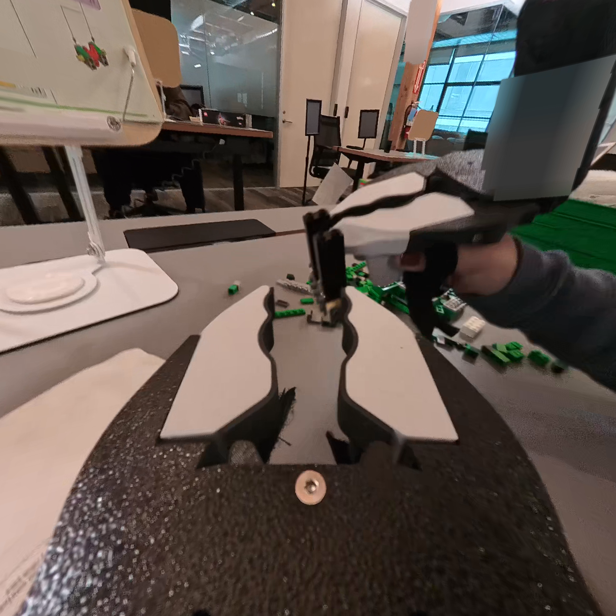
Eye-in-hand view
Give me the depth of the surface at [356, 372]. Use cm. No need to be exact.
I'd estimate 8 centimetres.

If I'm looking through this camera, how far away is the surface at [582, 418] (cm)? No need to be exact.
It's 23 centimetres away.

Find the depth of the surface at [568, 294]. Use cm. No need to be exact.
Looks like 18 centimetres.

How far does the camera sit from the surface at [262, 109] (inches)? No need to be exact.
Around 139 inches.

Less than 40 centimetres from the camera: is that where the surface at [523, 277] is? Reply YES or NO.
YES

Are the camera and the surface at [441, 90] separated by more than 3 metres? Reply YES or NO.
YES

